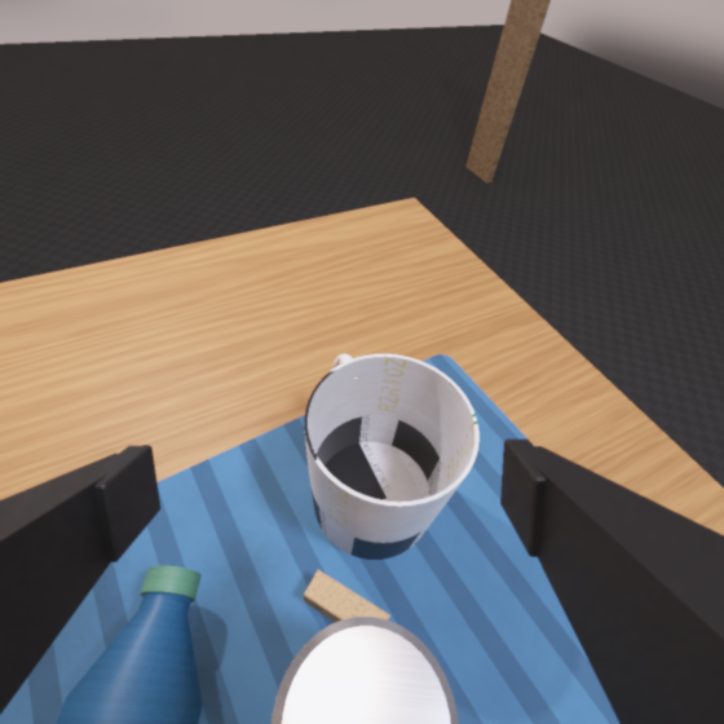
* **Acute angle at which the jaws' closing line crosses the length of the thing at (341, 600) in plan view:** 29°
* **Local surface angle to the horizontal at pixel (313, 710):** 0°
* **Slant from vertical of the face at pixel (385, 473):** 90°
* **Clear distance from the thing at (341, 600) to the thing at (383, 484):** 2.2 cm
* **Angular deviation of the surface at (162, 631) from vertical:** 55°
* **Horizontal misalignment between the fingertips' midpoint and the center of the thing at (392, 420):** 8.9 cm
